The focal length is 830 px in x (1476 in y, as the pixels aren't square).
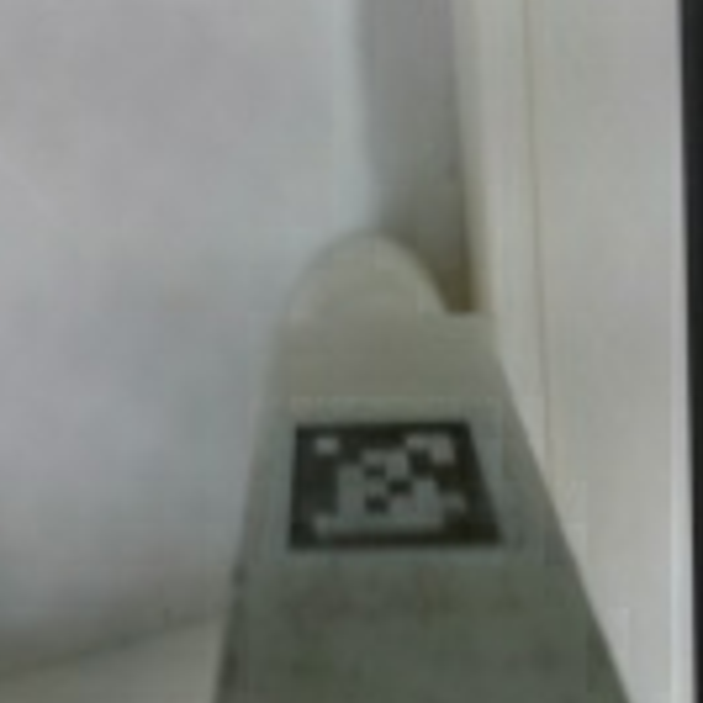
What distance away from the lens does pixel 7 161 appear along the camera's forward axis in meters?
0.14

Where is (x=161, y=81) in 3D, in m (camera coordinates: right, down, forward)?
(-0.031, -0.025, 0.138)

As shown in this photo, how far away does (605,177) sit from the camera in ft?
0.39

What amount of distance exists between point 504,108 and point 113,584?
0.08m

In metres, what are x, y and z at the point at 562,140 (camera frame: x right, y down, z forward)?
(0.030, -0.017, 0.118)

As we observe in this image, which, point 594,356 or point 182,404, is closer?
point 594,356

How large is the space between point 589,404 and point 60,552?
9.1 centimetres

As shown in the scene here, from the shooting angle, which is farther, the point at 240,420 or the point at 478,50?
the point at 240,420

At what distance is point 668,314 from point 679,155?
0.51 inches

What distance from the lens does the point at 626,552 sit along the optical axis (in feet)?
0.42

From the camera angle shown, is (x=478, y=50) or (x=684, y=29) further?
(x=684, y=29)

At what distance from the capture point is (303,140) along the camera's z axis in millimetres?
140

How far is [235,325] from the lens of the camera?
14.3cm

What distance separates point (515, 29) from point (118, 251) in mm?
69

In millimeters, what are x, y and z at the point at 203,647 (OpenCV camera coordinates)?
(-26, 29, 144)

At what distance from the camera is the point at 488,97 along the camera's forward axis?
117 millimetres

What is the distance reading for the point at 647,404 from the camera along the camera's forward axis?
0.407ft

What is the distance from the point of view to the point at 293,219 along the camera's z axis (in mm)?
142

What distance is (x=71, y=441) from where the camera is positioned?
0.14 metres

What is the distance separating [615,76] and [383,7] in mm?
39
